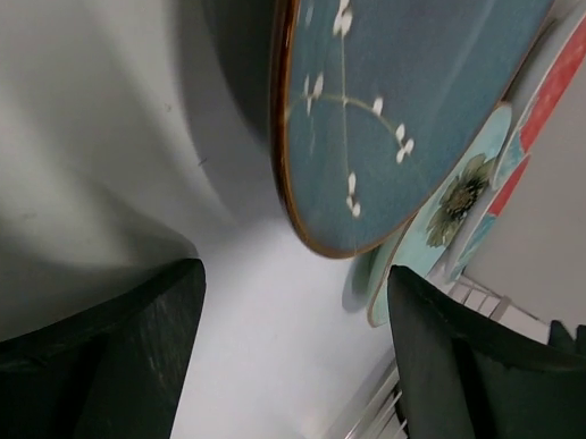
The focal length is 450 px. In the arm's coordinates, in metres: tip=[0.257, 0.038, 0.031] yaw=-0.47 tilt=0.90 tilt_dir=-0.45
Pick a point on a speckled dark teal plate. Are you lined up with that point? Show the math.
Speckled dark teal plate: at (402, 43)
Where the gripper would land, going straight down: (237, 233)
Gap right in the image: about 0.083 m
Gap up in the image: about 0.041 m
Image right, in the arm's axes = (cos(yaw), sin(yaw)) = (cos(-0.47), sin(-0.47)) = (0.892, -0.453)
Image up, in the arm's axes = (-sin(yaw), cos(yaw)) = (0.453, 0.892)
Move = gap right * image right + gap up * image up = 0.083 * (0.892, -0.453) + 0.041 * (0.453, 0.892) = (0.093, -0.001) m
New position = tip + move = (0.257, 0.038) + (0.093, -0.001) = (0.350, 0.037) m
Distance to move = sqrt(0.093^2 + (-0.001)^2) = 0.093 m
Lined up (within 0.02 m)? 0.093 >= 0.02, so no
